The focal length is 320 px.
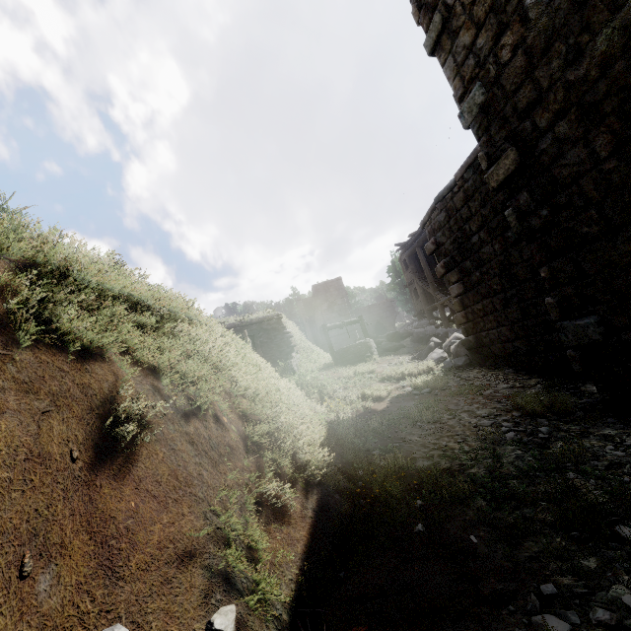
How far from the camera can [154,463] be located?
2.02 meters

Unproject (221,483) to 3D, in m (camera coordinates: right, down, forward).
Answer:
(-0.71, 1.27, 2.38)

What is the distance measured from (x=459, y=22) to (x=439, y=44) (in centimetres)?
61

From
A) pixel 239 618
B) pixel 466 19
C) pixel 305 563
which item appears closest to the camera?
pixel 239 618

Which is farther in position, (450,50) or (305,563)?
(450,50)

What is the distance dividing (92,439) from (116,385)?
1.41 ft

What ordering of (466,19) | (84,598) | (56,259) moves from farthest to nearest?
(466,19)
(56,259)
(84,598)

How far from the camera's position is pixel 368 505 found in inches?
130

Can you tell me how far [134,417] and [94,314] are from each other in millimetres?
930

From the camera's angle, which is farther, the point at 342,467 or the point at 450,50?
the point at 450,50

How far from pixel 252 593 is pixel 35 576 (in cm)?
123

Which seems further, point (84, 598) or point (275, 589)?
point (275, 589)

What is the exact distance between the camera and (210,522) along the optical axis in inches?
81.4

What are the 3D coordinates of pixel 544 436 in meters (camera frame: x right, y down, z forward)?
(3.09, 1.63, 4.25)

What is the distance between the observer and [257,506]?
2.56 m

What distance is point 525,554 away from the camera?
228 centimetres

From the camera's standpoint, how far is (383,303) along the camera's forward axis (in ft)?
137

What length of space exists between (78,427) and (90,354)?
0.56 m

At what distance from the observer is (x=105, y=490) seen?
1719mm

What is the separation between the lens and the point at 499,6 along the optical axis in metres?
4.55

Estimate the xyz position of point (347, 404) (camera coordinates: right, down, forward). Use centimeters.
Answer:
(72, 201, 711)

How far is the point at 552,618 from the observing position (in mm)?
1692

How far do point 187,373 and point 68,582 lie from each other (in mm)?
1737
